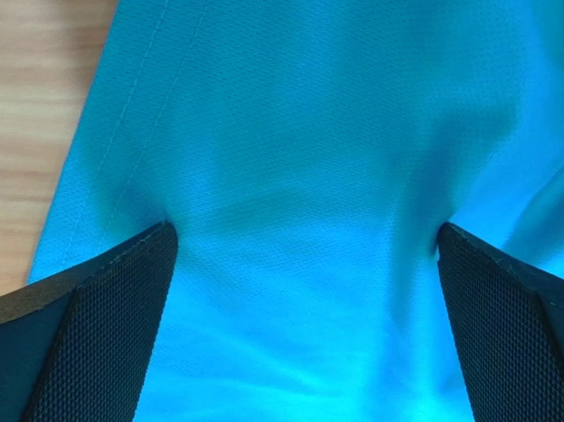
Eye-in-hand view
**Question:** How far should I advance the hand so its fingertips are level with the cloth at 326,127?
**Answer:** 13 mm

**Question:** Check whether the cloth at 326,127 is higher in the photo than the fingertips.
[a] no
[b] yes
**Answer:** [b] yes

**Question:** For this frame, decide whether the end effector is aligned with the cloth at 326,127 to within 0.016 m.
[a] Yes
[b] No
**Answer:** [b] No

